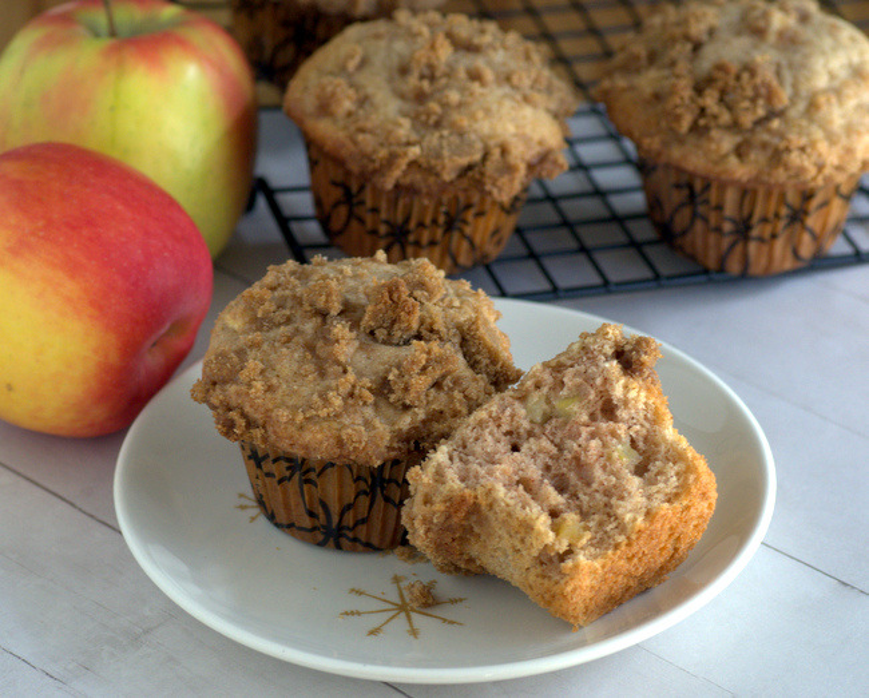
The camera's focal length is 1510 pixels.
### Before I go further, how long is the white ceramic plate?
0.157 m

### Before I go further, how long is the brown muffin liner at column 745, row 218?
0.065 m

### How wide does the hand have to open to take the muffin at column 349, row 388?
0.072 m

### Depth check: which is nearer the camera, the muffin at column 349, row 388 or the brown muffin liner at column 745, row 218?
the muffin

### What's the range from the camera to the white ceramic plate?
0.375 m

